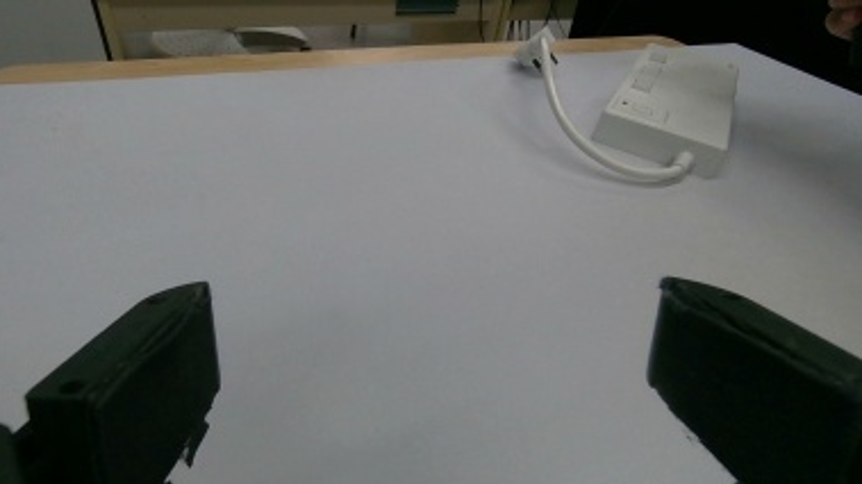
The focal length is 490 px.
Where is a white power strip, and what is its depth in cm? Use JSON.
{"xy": [665, 117], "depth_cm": 35.9}
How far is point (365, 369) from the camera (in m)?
0.202
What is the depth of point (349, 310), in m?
0.224
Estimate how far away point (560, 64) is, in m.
0.495
